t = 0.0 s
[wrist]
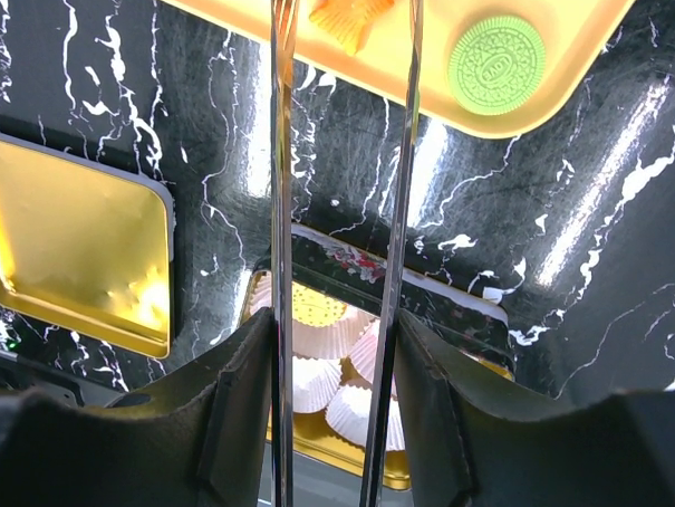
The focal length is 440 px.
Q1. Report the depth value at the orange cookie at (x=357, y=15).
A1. 20.8 centimeters

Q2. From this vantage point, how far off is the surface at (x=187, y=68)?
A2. 25.0 centimeters

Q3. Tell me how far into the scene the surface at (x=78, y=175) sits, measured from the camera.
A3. 30.6 centimeters

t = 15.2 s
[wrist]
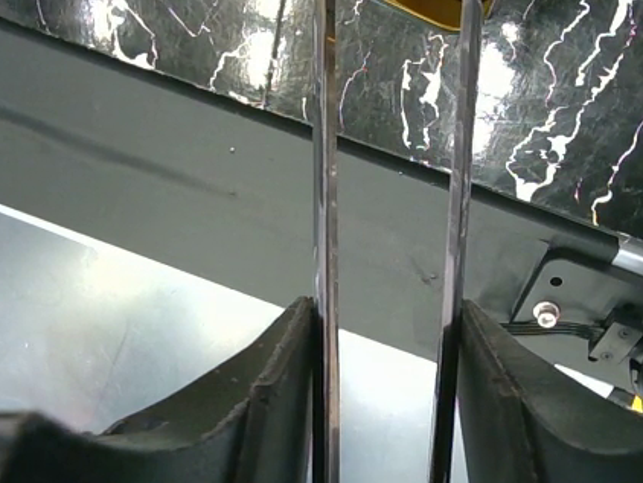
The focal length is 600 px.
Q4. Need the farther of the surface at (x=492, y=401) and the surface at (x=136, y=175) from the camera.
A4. the surface at (x=136, y=175)

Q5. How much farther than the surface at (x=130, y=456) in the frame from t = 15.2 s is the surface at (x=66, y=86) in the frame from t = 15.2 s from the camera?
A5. 29.3 centimeters

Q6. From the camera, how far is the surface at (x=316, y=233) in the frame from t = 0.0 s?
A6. 28.8 centimeters

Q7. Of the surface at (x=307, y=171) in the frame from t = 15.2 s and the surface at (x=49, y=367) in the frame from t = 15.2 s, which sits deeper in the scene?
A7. the surface at (x=49, y=367) in the frame from t = 15.2 s

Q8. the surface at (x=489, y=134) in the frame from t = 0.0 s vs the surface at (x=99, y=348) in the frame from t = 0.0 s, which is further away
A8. the surface at (x=99, y=348) in the frame from t = 0.0 s

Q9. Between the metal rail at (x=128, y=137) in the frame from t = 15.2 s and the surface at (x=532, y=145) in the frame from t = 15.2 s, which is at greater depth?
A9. the metal rail at (x=128, y=137) in the frame from t = 15.2 s

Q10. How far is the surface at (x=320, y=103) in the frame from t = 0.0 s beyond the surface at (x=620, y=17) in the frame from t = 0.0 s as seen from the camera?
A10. 6.2 centimeters

